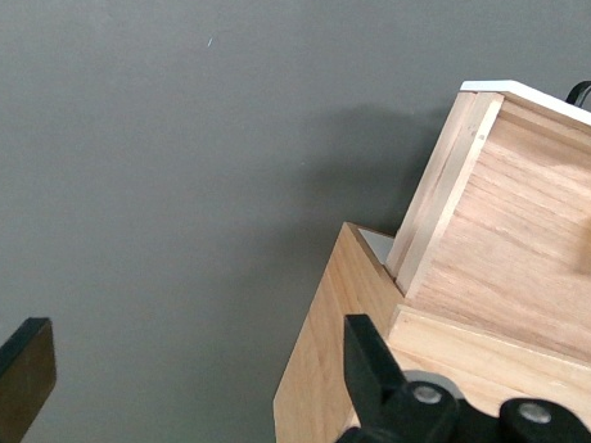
The black handle is on the left or the right of the end effector?
=> Right.
What's the vertical misalignment between the gripper heading and the black handle, seen in the wrist cam?
=> Approximately 0.101 meters up.
What's the remaining forward stroke to the black handle?
=> About 0.250 meters, forward only.
